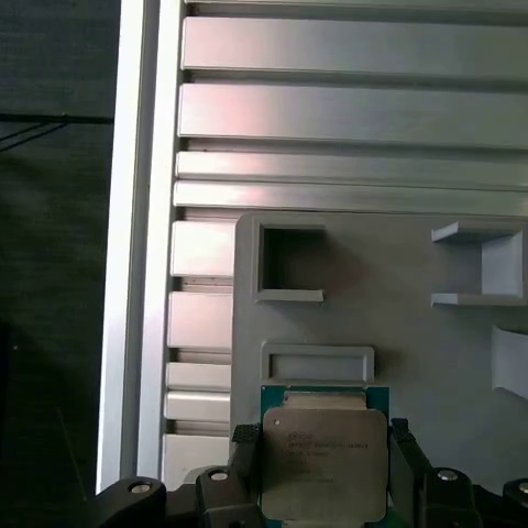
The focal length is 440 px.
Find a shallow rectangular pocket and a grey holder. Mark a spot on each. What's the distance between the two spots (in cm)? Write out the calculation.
Shallow rectangular pocket: at (319, 363), depth ~ 22.7 cm
Grey holder: at (442, 363), depth ~ 23.5 cm
Gap across the image ~ 6.7 cm
Depth gap = 23.5 - 22.7 = 0.8 cm
Total distance = sqrt(gap across the image**2 + depth gap**2) = sqrt(6.7**2 + 0.8**2) = 6.7 cm
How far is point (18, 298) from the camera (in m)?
1.109
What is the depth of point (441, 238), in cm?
22.7
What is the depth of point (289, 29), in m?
0.251
